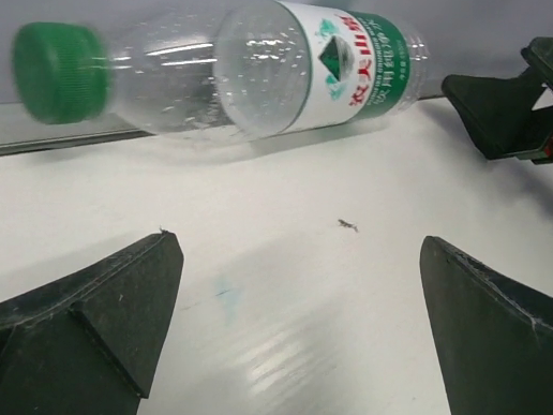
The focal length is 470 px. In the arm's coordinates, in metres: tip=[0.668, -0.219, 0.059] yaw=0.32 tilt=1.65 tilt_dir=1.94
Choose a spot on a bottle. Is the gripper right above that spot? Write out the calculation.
Bottle: pixel (225, 70)
Going straight down, the gripper lands at: (236, 304)
Error right in the image ≈ -0.038 m
Error up in the image ≈ 0.056 m
Image right, in the arm's axes = (cos(yaw), sin(yaw)) = (cos(0.32), sin(0.32)) = (0.949, 0.315)
Image up, in the arm's axes = (-sin(yaw), cos(yaw)) = (-0.315, 0.949)
Move = error right · image right + error up · image up = -0.038 · (0.949, 0.315) + 0.056 · (-0.315, 0.949) = (-0.054, 0.041) m
New position = tip + move = (0.668, -0.219) + (-0.054, 0.041) = (0.614, -0.178) m
Length of the move = √((-0.054)² + 0.041²) = 0.068 m
Lined up (within 0.02 m)? 0.068 ≥ 0.02, so no
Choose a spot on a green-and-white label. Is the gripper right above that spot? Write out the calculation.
Green-and-white label: pixel (358, 45)
Going straight down, the gripper lands at: (236, 304)
Error right in the image ≈ 0.019 m
Error up in the image ≈ 0.118 m
Image right, in the arm's axes = (cos(yaw), sin(yaw)) = (cos(0.32), sin(0.32)) = (0.949, 0.315)
Image up, in the arm's axes = (-sin(yaw), cos(yaw)) = (-0.315, 0.949)
Move = error right · image right + error up · image up = 0.019 · (0.949, 0.315) + 0.118 · (-0.315, 0.949) = (-0.019, 0.118) m
New position = tip + move = (0.668, -0.219) + (-0.019, 0.118) = (0.649, -0.101) m
Length of the move = √((-0.019)² + 0.118²) = 0.120 m
Lined up (within 0.02 m)? 0.120 ≥ 0.02, so no
